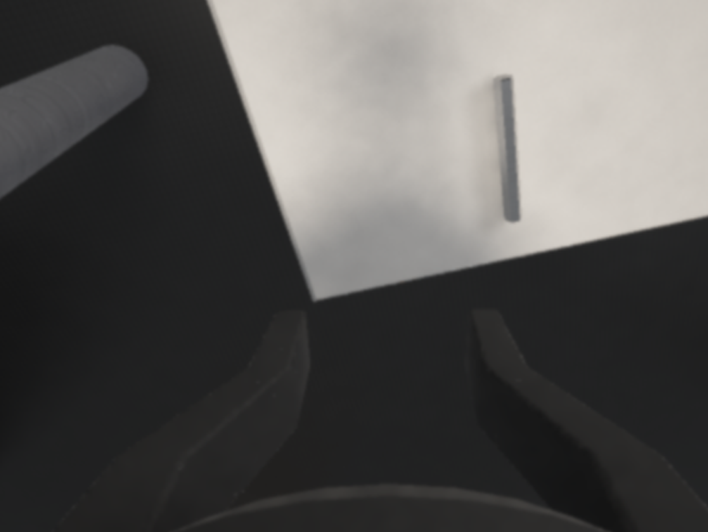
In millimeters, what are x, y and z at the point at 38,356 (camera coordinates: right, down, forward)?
(-703, 196, 1152)

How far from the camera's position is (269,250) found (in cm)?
100.9

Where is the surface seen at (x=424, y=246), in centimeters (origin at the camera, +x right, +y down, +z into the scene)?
(3.0, -0.8, 19.4)

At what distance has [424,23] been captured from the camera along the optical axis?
145 millimetres

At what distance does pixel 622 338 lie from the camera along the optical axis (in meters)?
1.192

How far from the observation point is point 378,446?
1390mm

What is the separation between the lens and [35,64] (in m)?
0.791

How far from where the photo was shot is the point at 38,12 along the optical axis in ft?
2.447

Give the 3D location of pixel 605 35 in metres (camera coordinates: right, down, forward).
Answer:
(0.085, -0.077, 0.148)

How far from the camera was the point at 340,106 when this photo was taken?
0.526 feet

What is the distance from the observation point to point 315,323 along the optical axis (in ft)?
3.694

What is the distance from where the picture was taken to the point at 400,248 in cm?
19.4
